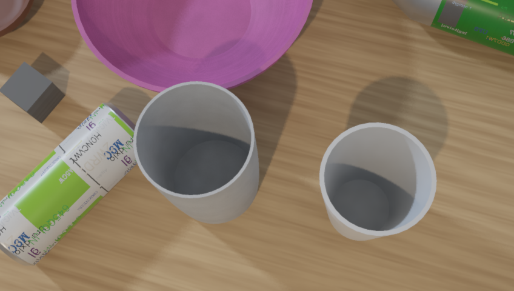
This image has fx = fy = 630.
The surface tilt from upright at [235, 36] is 90°.
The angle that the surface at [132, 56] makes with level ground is 43°.
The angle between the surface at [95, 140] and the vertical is 87°.
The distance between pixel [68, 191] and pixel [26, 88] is 10.4 cm.
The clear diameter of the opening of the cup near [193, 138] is 7.4 cm.
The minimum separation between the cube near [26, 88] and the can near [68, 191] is 4.1 cm.
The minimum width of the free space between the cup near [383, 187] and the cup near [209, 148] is 4.3 cm.
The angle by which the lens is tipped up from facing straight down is 16°.
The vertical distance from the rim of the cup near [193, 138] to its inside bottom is 11.9 cm.
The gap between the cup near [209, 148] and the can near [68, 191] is 1.7 cm.
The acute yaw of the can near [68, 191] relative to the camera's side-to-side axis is 47°.
